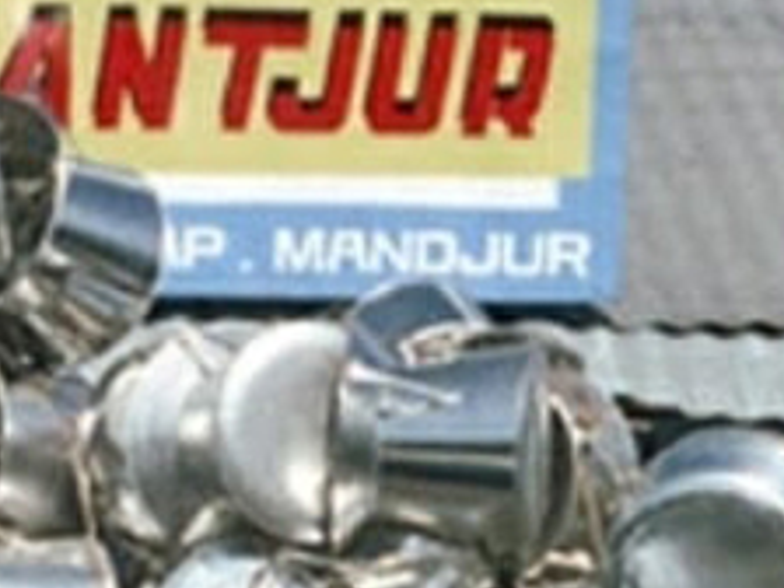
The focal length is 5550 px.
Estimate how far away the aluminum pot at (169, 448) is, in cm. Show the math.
Opposite edges: (174, 318), (159, 549)
Physical span ≈ 28.5 cm
Span in the image = √((174 − 159)² + (549 − 318)²) = 231 px
Distance = focal length × physical span / span in the image = 5550 × 28.5 / 231 = 684.7 cm
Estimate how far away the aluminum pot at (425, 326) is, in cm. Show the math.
Opposite edges: (350, 339), (482, 309)
Physical span ≈ 16.7 cm
Span in the image = √((482 − 350)² + (339 − 309)²) = 135 px
Distance = focal length × physical span / span in the image = 5550 × 16.7 / 135 = 686.6 cm
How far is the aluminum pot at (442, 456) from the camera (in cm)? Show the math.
Opposite edges: (513, 344), (513, 572)
Physical span ≈ 27.1 cm
Span in the image = 572 − 344 = 228 px
Distance = focal length × physical span / span in the image = 5550 × 27.1 / 228 = 659.7 cm
